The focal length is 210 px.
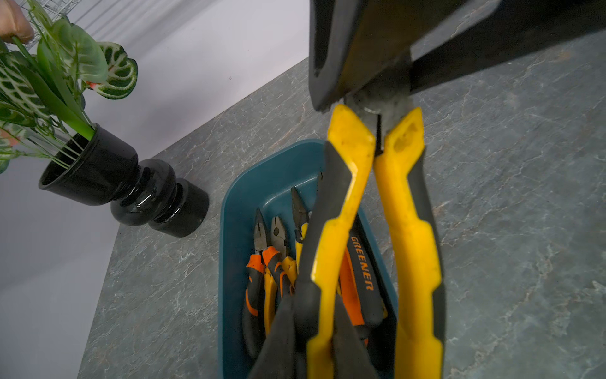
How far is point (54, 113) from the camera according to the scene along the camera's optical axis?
0.254m

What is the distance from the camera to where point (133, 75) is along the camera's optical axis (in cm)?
28.3

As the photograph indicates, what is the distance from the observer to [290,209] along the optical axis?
30.8 cm

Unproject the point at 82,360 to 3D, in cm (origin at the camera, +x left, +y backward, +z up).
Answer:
(37.1, -35.3, -27.0)

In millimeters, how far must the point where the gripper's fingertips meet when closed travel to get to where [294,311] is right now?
31

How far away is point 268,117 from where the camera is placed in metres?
0.438

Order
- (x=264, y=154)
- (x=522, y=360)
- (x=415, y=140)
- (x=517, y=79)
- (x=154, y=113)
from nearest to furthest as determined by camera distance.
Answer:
(x=415, y=140) → (x=522, y=360) → (x=517, y=79) → (x=264, y=154) → (x=154, y=113)

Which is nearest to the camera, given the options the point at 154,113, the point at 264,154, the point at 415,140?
the point at 415,140

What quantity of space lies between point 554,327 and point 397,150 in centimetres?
22.1

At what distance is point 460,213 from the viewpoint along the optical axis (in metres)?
0.223

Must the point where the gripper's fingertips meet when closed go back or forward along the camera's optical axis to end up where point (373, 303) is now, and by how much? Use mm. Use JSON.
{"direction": "forward", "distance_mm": 58}

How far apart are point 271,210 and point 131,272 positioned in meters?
0.312

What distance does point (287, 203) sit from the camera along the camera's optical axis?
1.034 ft

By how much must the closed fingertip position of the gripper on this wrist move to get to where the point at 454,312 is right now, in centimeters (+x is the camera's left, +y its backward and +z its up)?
(-13.4, -9.6, -5.5)

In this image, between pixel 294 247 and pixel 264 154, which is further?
pixel 264 154

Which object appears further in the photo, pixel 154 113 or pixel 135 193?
pixel 154 113

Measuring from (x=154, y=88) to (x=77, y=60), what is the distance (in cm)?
27.7

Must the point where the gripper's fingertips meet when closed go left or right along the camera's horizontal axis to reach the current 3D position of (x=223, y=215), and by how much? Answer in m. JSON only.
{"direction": "left", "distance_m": 0.105}

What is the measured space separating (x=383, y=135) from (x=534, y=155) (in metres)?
0.262

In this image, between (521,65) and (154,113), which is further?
(154,113)

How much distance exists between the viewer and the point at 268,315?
224mm

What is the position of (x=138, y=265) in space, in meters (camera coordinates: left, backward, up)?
(0.317, -0.401, -0.139)

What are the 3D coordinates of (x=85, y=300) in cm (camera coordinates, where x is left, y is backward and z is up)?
(43.4, -41.8, -21.0)

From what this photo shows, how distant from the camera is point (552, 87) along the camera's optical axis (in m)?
0.241

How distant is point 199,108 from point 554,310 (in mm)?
653

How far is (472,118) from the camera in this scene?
0.263 metres

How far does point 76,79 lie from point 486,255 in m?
0.477
